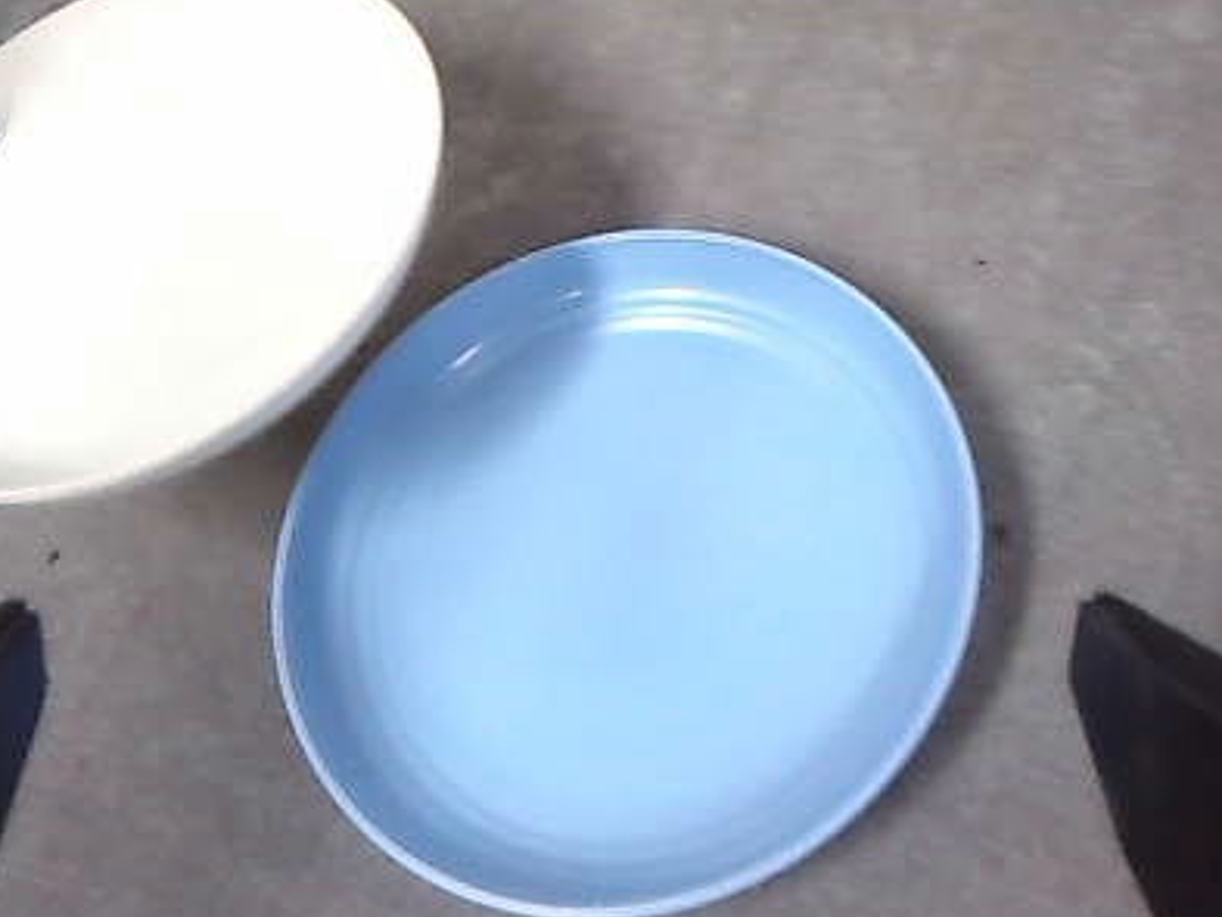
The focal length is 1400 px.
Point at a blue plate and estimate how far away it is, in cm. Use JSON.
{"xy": [632, 567], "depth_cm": 39.6}
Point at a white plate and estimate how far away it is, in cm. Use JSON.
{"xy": [132, 225], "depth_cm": 44.8}
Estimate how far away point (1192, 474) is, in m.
0.37
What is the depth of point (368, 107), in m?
0.41
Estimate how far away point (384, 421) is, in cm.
42.9
